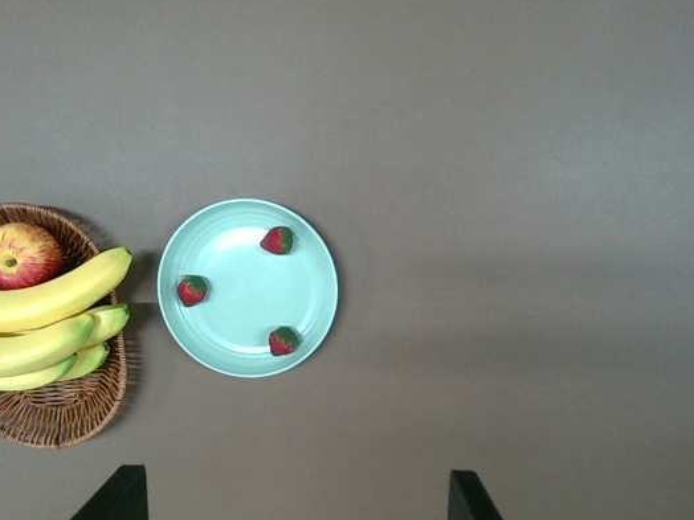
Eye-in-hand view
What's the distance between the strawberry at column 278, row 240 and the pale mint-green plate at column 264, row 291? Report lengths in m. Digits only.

0.069

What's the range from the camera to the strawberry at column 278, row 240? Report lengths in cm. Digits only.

54.3

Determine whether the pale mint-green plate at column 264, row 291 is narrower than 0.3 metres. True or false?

true

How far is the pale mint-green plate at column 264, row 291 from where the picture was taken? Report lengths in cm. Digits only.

58.2

